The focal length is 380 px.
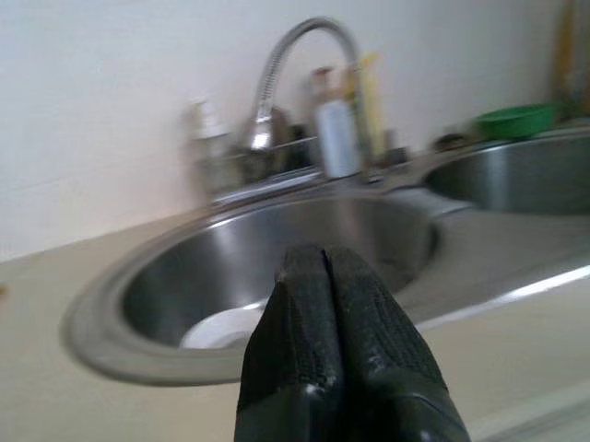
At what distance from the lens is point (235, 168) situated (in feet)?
2.01

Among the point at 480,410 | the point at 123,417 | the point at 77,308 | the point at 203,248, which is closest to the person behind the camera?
the point at 480,410

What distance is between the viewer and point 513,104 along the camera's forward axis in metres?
0.79

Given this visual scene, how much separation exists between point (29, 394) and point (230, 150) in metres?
0.43

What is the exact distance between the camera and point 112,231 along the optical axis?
63.9 cm

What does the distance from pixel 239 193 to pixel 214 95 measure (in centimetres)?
17.1

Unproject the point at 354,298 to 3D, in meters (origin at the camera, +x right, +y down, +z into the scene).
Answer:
(0.010, 0.014, 0.068)

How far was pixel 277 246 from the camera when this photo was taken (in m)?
0.59

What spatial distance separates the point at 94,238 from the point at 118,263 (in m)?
0.19

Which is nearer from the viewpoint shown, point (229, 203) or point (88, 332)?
point (88, 332)

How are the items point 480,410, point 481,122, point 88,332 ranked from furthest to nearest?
1. point 481,122
2. point 88,332
3. point 480,410

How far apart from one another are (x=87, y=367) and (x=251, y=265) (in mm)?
329

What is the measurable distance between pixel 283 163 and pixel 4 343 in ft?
1.38

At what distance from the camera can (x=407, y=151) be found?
0.69 meters

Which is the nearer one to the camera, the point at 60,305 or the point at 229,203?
the point at 60,305

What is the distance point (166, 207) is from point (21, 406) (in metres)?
0.43

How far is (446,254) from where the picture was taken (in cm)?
32.0

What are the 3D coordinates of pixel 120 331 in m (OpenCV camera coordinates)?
(-0.150, 0.093, 0.313)

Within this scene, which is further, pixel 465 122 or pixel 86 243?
pixel 465 122

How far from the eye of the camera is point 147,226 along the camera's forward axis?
2.031ft

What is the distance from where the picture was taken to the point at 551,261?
0.876ft

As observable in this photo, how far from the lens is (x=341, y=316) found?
6.6 cm

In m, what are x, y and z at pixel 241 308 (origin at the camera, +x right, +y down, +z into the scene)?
(-0.086, 0.131, 0.566)
